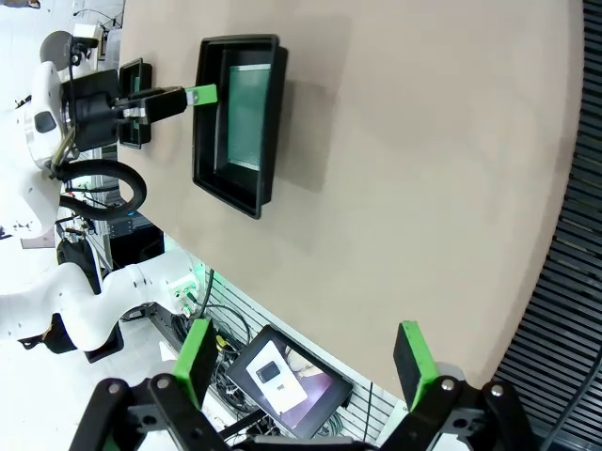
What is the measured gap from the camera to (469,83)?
23.4cm

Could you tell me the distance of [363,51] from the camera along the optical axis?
0.291 meters

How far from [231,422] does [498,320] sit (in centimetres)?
96.7

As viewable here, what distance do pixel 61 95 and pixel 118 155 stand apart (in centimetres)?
58.9

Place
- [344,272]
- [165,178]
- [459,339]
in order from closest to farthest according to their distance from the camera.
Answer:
[459,339], [344,272], [165,178]

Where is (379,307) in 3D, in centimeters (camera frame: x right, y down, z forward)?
(8.6, 7.9, 35.6)

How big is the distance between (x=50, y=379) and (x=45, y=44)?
2584mm

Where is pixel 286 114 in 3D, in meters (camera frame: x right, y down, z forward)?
(-0.016, -0.142, 0.377)

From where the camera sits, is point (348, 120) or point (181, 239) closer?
point (348, 120)

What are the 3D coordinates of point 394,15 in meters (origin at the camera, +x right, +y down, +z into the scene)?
(0.087, -0.204, 0.258)

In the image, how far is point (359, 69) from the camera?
0.983 ft

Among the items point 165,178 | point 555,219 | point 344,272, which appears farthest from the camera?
point 165,178

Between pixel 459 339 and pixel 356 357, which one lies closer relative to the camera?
pixel 459 339

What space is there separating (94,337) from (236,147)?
590 millimetres

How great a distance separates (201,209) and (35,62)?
3.032m

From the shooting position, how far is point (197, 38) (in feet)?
1.506

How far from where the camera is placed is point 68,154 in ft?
0.993

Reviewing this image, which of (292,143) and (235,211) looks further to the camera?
(235,211)

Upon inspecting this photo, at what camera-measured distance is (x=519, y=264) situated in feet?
0.794

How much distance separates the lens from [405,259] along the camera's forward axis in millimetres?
319

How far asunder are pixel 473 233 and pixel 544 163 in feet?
0.287

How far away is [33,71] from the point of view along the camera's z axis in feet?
6.716

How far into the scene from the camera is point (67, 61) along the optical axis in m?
1.446
